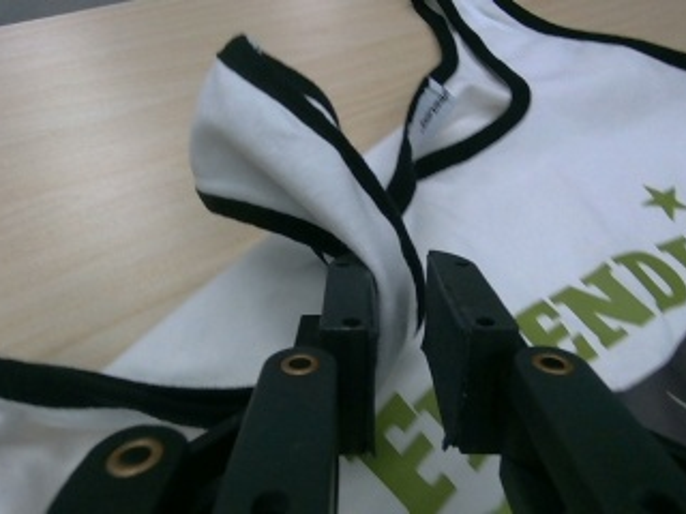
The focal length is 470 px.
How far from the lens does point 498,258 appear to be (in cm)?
20.1

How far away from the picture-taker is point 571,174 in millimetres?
232

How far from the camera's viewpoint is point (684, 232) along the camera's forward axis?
0.215 meters

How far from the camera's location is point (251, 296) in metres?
0.186

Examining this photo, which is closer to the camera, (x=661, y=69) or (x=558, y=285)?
(x=558, y=285)

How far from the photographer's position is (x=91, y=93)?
0.244 metres

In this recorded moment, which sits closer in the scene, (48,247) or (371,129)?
(48,247)

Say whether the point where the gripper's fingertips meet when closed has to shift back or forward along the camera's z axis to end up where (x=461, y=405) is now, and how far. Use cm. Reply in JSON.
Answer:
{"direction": "back", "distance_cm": 3.1}

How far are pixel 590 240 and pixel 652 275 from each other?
0.097 ft

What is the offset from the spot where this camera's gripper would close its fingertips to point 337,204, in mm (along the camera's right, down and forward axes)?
(-16, -21, 5)

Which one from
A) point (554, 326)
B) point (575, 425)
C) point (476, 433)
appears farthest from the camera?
point (554, 326)

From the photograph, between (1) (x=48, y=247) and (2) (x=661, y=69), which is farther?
(2) (x=661, y=69)

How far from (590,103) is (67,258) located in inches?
10.85

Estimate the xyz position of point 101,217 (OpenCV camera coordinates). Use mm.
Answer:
(-103, -17, 202)

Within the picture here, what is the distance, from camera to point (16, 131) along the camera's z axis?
8.87 inches

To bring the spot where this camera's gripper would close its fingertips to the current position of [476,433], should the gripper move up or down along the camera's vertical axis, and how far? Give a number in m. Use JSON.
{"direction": "down", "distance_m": 0.024}

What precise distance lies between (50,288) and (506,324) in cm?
17.4

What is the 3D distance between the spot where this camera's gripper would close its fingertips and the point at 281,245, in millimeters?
95

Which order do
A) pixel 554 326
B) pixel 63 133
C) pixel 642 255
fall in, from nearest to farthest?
pixel 554 326, pixel 642 255, pixel 63 133

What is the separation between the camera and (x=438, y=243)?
20.5cm

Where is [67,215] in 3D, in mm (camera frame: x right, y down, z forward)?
(-117, -18, 202)

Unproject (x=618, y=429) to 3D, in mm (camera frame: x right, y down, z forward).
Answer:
(35, 22, 57)

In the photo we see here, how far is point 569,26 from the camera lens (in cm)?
30.4

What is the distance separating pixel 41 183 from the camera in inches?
8.27

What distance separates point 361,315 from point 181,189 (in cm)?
15.6

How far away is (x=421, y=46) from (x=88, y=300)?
240 millimetres

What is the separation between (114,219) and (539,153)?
207mm
